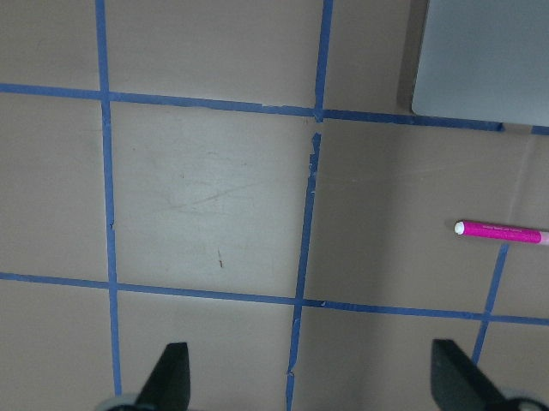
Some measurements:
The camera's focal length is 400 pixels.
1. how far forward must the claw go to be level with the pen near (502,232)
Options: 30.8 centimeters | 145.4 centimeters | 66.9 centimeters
30.8 centimeters
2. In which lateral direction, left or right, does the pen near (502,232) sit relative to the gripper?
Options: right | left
right
